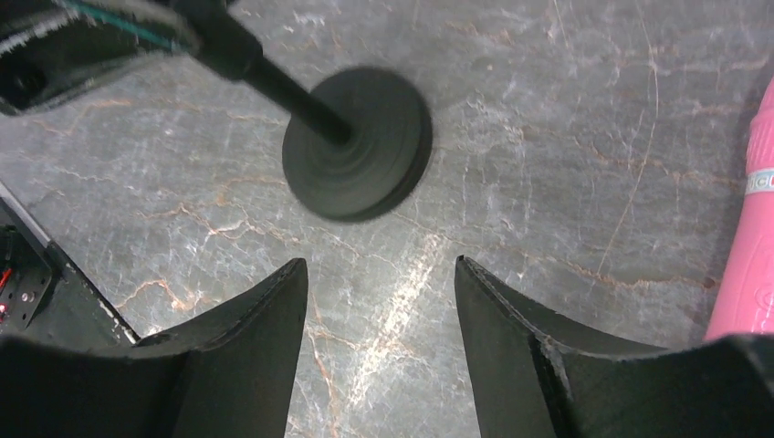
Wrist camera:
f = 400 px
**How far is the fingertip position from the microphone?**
14.0 cm

